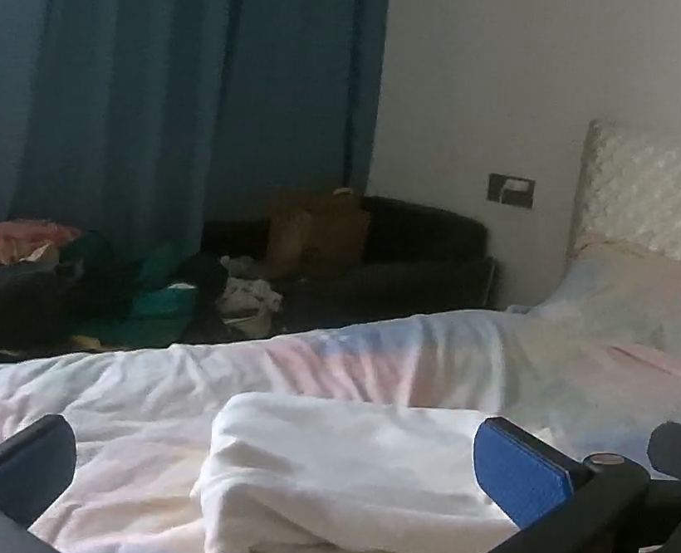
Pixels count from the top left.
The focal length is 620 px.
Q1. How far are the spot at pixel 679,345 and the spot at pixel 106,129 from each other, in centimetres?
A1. Around 172.7 cm, point to point.

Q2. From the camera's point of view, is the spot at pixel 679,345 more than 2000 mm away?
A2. nope

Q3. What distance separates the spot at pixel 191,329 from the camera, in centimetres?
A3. That's 147.3 cm.

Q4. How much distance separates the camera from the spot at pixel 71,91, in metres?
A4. Roughly 1.751 m from the viewpoint.

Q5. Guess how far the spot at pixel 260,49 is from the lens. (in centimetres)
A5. Maybe 206.3 cm.

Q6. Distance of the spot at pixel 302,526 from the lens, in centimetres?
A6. The camera is 53.1 cm from the spot at pixel 302,526.

